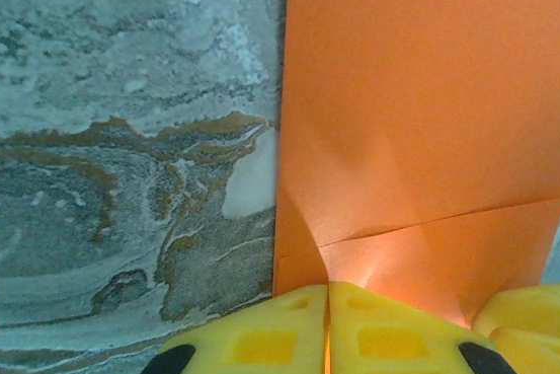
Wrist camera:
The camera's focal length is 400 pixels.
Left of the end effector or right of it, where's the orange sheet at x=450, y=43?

right

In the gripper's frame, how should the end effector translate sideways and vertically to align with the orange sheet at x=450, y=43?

right 2.6 centimeters and up 5.7 centimeters

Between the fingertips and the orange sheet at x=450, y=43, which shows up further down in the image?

the fingertips

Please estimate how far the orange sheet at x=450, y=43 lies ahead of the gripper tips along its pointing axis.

about 1.5 centimeters

